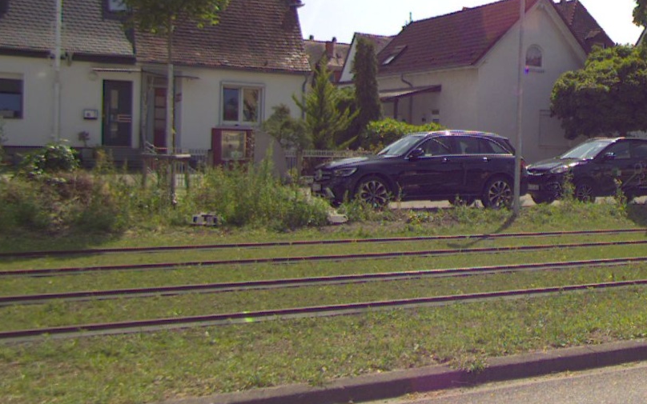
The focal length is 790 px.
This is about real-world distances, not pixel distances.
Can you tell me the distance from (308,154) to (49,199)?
10.6 m

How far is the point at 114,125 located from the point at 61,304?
66.2 ft

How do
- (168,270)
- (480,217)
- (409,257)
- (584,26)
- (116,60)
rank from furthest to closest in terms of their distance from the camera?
(584,26) > (116,60) > (480,217) > (409,257) > (168,270)

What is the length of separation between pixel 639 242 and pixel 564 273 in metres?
3.43

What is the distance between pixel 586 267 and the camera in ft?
32.5

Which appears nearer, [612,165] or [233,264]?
[233,264]

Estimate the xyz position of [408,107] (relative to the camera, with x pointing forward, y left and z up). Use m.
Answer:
(37.24, -4.04, 4.29)

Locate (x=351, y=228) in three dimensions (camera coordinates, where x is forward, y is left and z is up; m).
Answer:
(13.74, -0.51, -0.43)

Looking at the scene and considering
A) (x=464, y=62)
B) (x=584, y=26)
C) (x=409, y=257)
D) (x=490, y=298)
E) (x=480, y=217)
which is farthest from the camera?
(x=584, y=26)

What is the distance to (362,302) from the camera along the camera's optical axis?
322 inches

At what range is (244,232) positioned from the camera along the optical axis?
13.2 m

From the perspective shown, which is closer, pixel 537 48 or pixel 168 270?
pixel 168 270

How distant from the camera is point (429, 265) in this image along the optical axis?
10.2 meters

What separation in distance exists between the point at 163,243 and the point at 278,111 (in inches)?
469

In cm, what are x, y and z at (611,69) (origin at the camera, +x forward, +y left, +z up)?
(2813, -1074, 481)

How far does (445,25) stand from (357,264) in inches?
1141

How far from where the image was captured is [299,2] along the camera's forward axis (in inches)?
1206

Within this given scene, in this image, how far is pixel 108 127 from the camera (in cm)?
2763

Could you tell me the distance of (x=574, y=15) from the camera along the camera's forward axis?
171ft

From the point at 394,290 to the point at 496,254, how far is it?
3.12 m

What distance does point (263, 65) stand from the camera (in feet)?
93.2

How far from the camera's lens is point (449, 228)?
13.9 meters

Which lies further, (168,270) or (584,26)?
(584,26)
